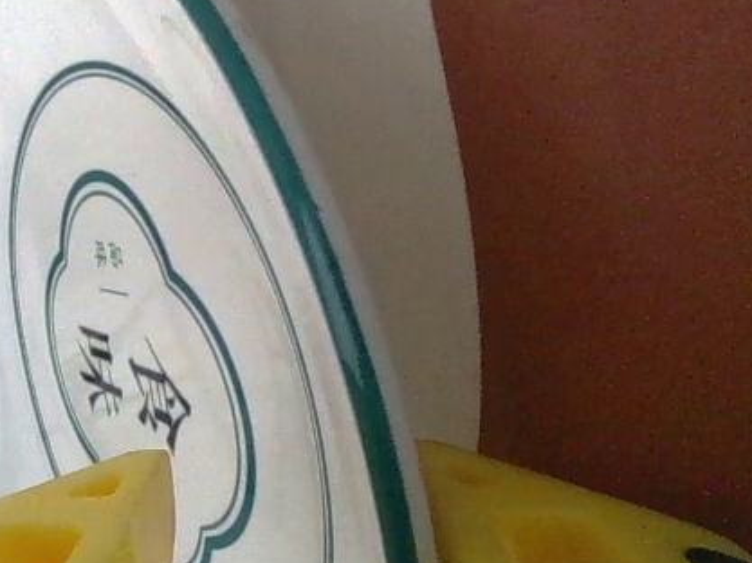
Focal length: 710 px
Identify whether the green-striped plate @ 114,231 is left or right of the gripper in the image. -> left
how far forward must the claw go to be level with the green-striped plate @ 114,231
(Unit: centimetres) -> 5.8 centimetres
